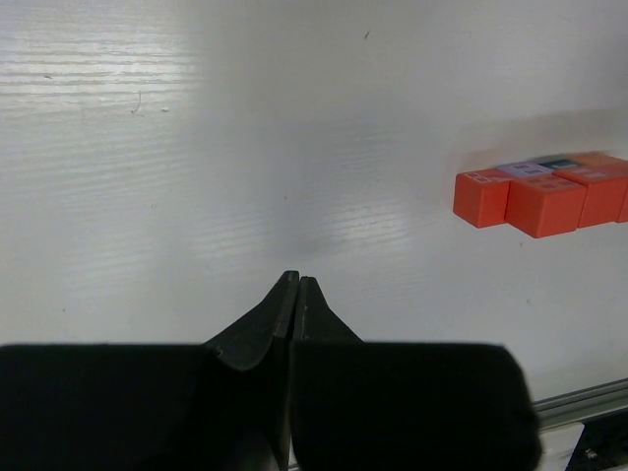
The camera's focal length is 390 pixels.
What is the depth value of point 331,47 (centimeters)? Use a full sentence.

The z-distance from the camera to point 331,47 is 21.5 cm.

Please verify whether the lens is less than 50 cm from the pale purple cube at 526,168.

yep

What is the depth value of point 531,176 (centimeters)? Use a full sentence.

The distance between the lens and point 531,176 is 24.6 cm.

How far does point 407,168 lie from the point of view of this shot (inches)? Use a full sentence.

Point 407,168 lies at roughly 10.1 in from the camera.

